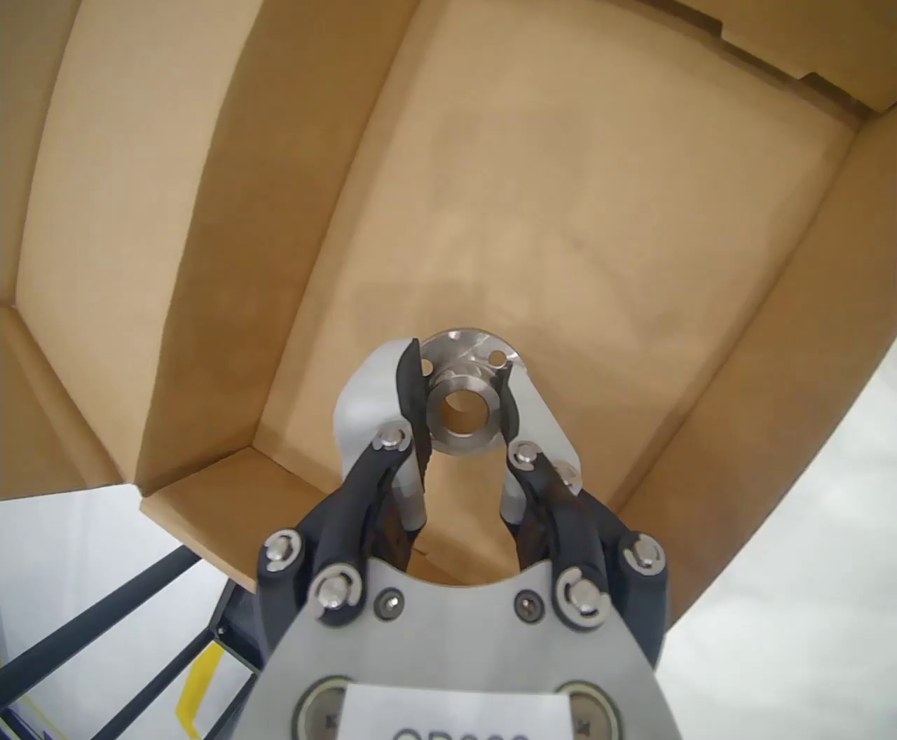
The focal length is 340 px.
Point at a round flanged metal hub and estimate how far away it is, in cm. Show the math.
Position in the image: (462, 361)
Edge pixels: (470, 328), (481, 452)
Apparent size = √((481 − 470)² + (452 − 328)²) = 124 px
Real size ≈ 5.0 cm
Depth = focal length × real size ÷ apparent size = 340 × 5.0 ÷ 124 = 13.7 cm
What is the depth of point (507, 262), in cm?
16.3
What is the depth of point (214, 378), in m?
0.162
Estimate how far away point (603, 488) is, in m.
0.168
